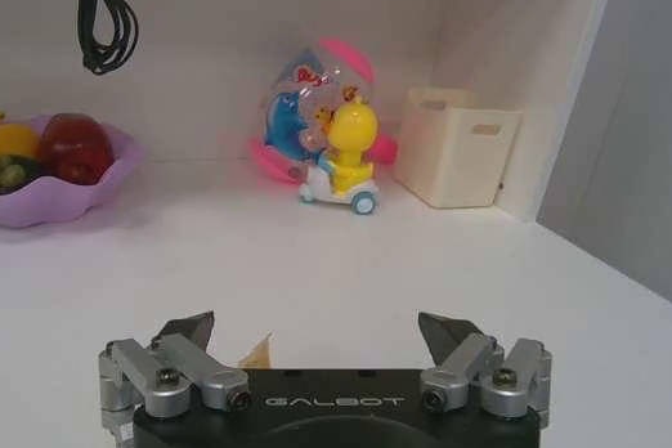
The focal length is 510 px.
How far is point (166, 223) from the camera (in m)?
0.50
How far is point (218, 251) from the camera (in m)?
0.46
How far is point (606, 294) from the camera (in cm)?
45.4
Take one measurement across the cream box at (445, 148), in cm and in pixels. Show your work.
Real size ≈ 13.4 cm
Opposite edges: (400, 134), (505, 168)
Apparent size = √((505 - 400)² + (168 - 134)²) = 110 px
